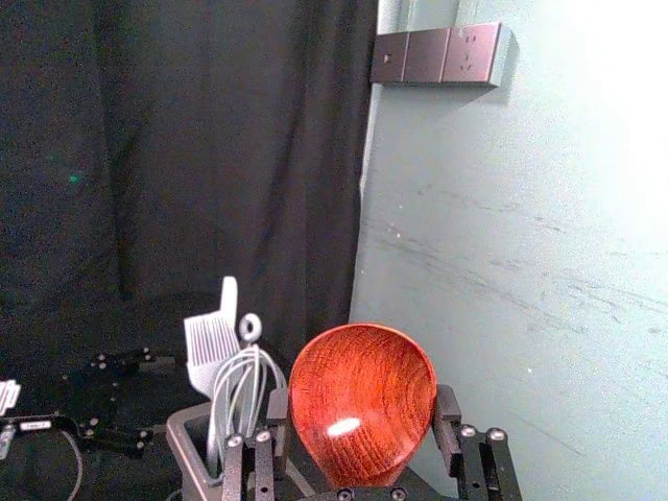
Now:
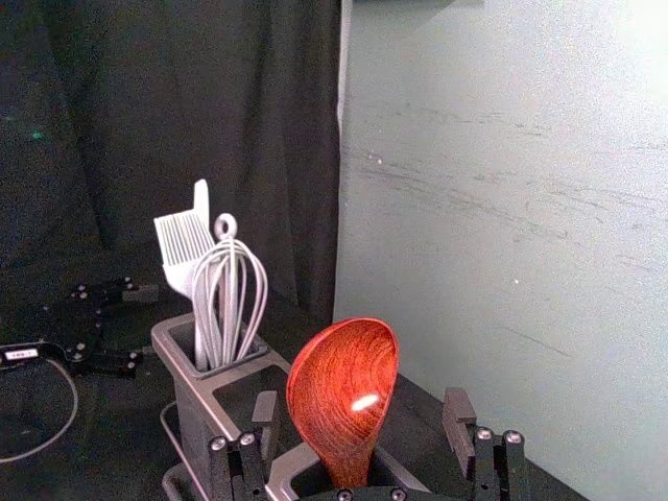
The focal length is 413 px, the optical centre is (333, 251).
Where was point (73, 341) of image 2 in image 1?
[87, 416]
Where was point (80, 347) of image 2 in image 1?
[93, 422]
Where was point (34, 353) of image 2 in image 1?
[48, 425]
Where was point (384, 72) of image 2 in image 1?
[408, 153]
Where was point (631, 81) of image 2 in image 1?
[648, 191]
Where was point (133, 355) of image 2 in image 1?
[143, 434]
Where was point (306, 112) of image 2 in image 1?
[330, 182]
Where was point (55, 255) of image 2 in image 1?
[76, 303]
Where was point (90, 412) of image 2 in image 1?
[91, 484]
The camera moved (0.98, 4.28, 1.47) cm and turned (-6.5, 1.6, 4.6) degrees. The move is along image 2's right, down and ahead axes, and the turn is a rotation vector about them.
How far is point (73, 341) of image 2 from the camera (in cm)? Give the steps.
In image 1: (87, 416)
Lens distortion: small
Corrected for the turn = (87, 416) rotated by (6.5, -1.6, -4.6) degrees = (93, 385)
Parallax in y = 385 - 341 = 44 px
Pixels from centre = 385 - 251 = 134 px
Depth = (focal length * move down - pixels from centre * move ahead) / parallax = (413 * 4.28 - 134 * 1.47) / 44 = (1767.64 - 196.98) / 44 = 1570.66 / 44 = 35.7 cm
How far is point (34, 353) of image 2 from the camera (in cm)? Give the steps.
In image 1: (48, 425)
Lens distortion: small
Corrected for the turn = (48, 425) rotated by (6.5, -1.6, -4.6) degrees = (56, 397)
Parallax in y = 397 - 353 = 44 px
Pixels from centre = 397 - 251 = 146 px
Depth = (focal length * move down - pixels from centre * move ahead) / parallax = (413 * 4.28 - 146 * 1.47) / 44 = (1767.64 - 214.62) / 44 = 1553.02 / 44 = 35.3 cm
